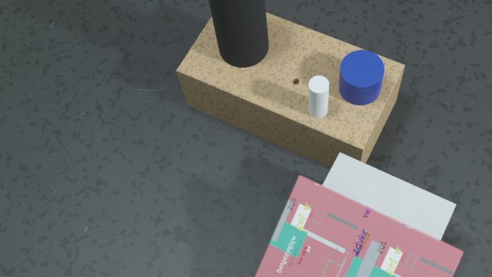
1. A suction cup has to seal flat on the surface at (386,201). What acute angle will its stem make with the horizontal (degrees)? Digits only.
90
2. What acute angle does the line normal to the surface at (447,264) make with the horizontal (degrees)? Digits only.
62
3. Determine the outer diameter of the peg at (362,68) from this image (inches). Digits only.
1
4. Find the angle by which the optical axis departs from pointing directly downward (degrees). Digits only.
27
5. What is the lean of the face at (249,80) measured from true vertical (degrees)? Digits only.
90
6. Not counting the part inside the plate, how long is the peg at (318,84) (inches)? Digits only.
1
